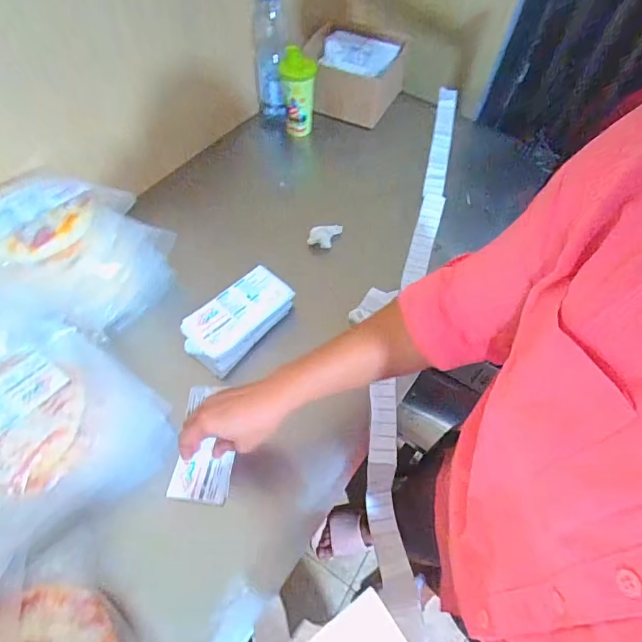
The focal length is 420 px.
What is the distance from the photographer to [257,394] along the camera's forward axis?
412mm

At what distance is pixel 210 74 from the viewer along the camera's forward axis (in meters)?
0.774

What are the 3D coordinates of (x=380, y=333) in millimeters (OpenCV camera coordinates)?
(57, 12, 402)

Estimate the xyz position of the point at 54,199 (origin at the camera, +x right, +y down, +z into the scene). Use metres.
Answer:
(-0.335, -0.153, 0.528)

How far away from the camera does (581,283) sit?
221 mm

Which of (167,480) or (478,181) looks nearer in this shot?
(167,480)

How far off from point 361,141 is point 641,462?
0.897m

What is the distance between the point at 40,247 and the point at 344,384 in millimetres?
400

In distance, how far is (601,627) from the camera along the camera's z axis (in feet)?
0.667

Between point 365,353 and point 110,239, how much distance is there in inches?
15.61

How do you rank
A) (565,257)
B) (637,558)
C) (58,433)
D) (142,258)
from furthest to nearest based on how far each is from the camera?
(142,258) → (58,433) → (565,257) → (637,558)

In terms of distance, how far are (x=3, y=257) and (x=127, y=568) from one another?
39.3 cm

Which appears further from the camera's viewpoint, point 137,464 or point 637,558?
point 137,464

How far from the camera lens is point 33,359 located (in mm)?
481

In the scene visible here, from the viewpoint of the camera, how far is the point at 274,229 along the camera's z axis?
1.043m

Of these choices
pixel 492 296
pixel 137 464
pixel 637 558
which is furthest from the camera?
pixel 137 464

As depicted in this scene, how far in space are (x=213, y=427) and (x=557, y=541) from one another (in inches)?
11.65

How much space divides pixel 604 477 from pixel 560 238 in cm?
13.1

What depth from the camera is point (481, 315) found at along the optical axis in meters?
0.359

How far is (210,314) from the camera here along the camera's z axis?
0.586 m

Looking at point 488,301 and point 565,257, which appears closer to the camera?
point 565,257

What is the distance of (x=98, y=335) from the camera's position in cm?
57.4

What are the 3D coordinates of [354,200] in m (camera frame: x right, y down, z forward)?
(0.084, -0.301, 1.046)
